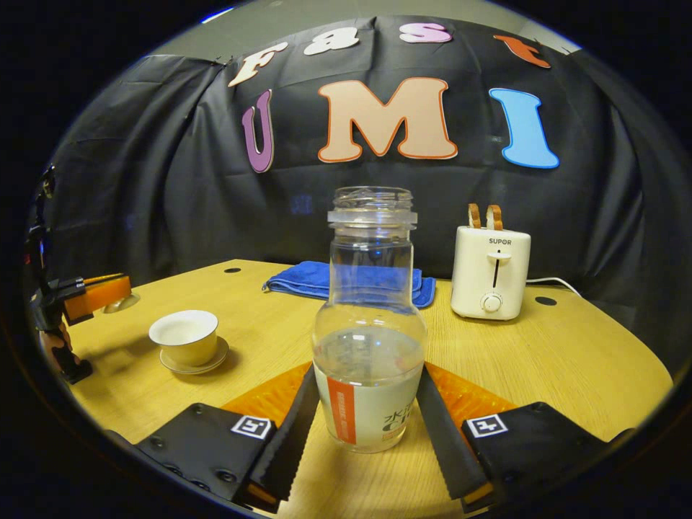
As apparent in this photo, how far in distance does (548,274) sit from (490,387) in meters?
0.499

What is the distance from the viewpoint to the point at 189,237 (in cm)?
92.5

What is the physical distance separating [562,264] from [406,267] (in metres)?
0.644

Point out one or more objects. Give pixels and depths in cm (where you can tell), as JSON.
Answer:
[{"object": "clear plastic water bottle", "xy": [369, 346]}, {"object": "light wooden table", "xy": [557, 360]}, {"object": "cup", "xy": [184, 336], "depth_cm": 20.6}]

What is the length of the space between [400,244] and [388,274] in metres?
0.015

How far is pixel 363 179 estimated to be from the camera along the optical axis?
1.908 ft

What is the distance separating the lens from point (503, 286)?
295 mm

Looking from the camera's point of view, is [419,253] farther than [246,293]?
Yes

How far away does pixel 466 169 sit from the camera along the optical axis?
47.5cm

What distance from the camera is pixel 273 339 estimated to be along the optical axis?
0.970 ft

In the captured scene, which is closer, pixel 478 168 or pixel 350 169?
pixel 478 168

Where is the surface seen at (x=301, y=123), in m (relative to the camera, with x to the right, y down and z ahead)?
(-0.151, -0.478, 0.594)

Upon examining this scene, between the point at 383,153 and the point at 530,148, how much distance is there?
406mm

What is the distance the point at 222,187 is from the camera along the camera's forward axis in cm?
76.8

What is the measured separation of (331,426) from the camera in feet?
0.351

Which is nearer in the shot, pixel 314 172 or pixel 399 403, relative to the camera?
pixel 399 403

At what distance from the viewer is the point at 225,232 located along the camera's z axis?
82.3cm

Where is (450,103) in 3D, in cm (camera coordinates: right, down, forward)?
(25.9, -47.9, 43.2)
